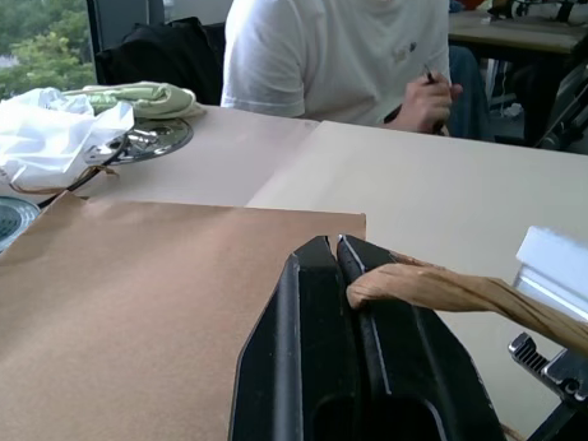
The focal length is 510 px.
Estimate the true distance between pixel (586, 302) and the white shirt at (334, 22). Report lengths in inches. 30.0 in
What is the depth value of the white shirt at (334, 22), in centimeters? 81.3 cm
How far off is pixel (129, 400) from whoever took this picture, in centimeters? 13.6 cm
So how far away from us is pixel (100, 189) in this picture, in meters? 0.476 m
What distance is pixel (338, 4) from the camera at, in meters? 0.808 m
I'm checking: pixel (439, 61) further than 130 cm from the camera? no
